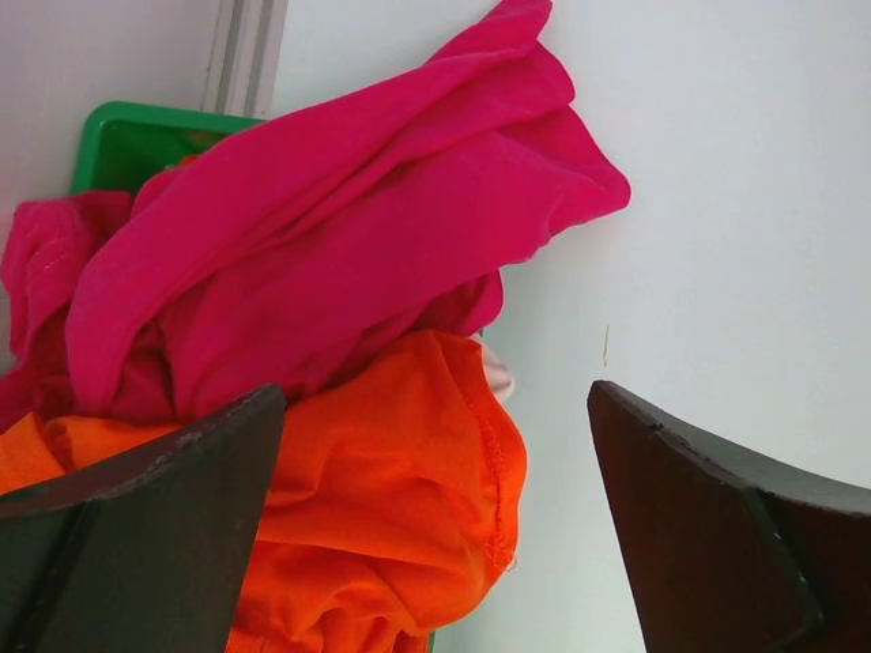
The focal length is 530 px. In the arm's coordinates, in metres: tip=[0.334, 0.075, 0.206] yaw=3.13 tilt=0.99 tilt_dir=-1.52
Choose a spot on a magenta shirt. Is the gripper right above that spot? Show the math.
Magenta shirt: pixel (315, 231)
Going straight down, the gripper lands at: (452, 390)
Error right in the image ~ -0.064 m
Error up in the image ~ 0.073 m
Image right, in the arm's axes = (cos(yaw), sin(yaw)) = (cos(3.13), sin(3.13)) = (-1.000, 0.012)
Image up, in the arm's axes = (-sin(yaw), cos(yaw)) = (-0.012, -1.000)
Move = error right * image right + error up * image up = -0.064 * (-1.000, 0.012) + 0.073 * (-0.012, -1.000) = (0.063, -0.074) m
Goal = tip + move = (0.334, 0.075) + (0.063, -0.074) = (0.397, 0.001) m
Distance to move = sqrt(0.063**2 + (-0.074)**2) = 0.097 m
Lined up (within 0.02 m)? 0.097 >= 0.02, so no
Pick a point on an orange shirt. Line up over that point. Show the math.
Orange shirt: pixel (383, 517)
Going straight down, the gripper lands at: (452, 390)
Error right in the image ~ -0.027 m
Error up in the image ~ -0.049 m
Image right, in the arm's axes = (cos(yaw), sin(yaw)) = (cos(3.13), sin(3.13)) = (-1.000, 0.012)
Image up, in the arm's axes = (-sin(yaw), cos(yaw)) = (-0.012, -1.000)
Move = error right * image right + error up * image up = -0.027 * (-1.000, 0.012) + (-0.049) * (-0.012, -1.000) = (0.028, 0.049) m
Goal = tip + move = (0.334, 0.075) + (0.028, 0.049) = (0.362, 0.124) m
Distance to move = sqrt(0.028**2 + 0.049**2) = 0.056 m
Lined up before the move (within 0.02 m)? 0.056 >= 0.02, so no
